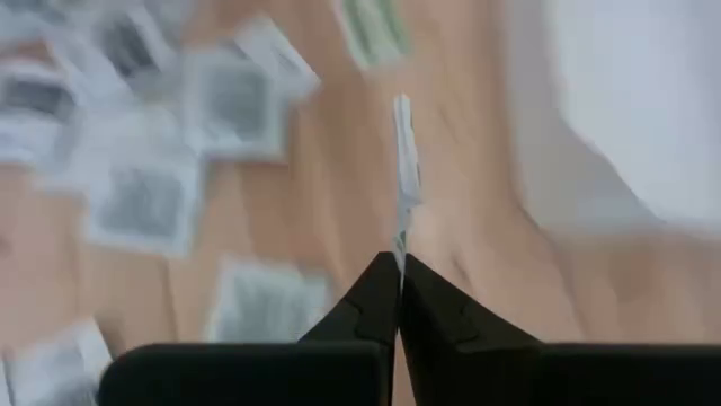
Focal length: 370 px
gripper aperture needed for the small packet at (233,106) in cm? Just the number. 5.5
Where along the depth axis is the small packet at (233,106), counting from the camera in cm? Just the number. 20.2
